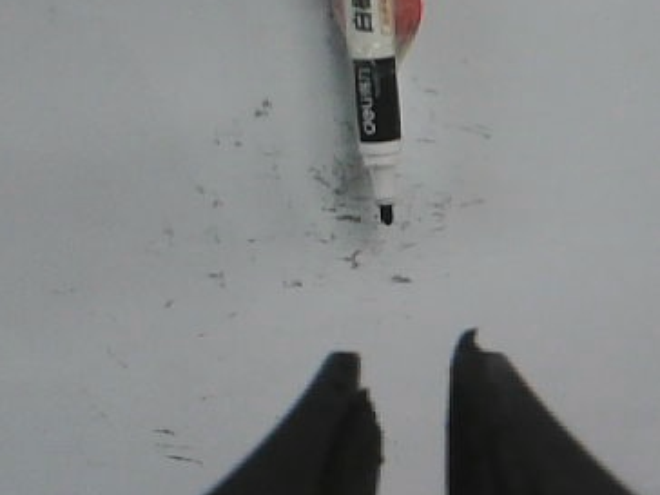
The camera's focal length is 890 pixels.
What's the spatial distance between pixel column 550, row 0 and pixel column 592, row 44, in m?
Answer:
About 0.021 m.
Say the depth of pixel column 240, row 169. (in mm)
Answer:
324 mm or so.
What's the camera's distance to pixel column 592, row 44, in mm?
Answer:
I'd estimate 299 mm.
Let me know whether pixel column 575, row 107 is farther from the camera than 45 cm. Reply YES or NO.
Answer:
NO.
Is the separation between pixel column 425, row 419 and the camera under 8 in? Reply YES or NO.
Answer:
NO.
